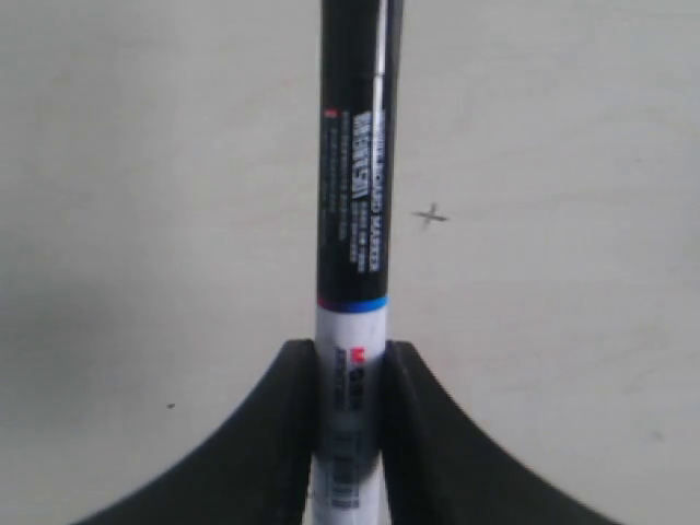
Question: Give the depth of the marker at (353,218) relative to the camera. Use a full sentence.
Answer: Along the camera's viewing axis, the marker at (353,218) is 97 mm out.

Question: Tell me the distance between the marker at (353,218) and the spot at (684,445). Use a full sentence.
Answer: The distance of the marker at (353,218) from the spot at (684,445) is about 148 mm.

Question: Which has the larger distance to the camera, the spot at (684,445) or the spot at (438,489)? Use a full sentence.
Answer: Of the spot at (684,445) and the spot at (438,489), the more distant from the viewpoint is the spot at (684,445).

Question: How far do you reckon the spot at (608,109) is from the spot at (326,35)? Use a full sentence.
Answer: As the crow flies, the spot at (608,109) to the spot at (326,35) is 96 mm.

Question: For this image, determine the depth of the spot at (632,408). Use a full sentence.
Answer: The photo places the spot at (632,408) at a depth of 172 mm.

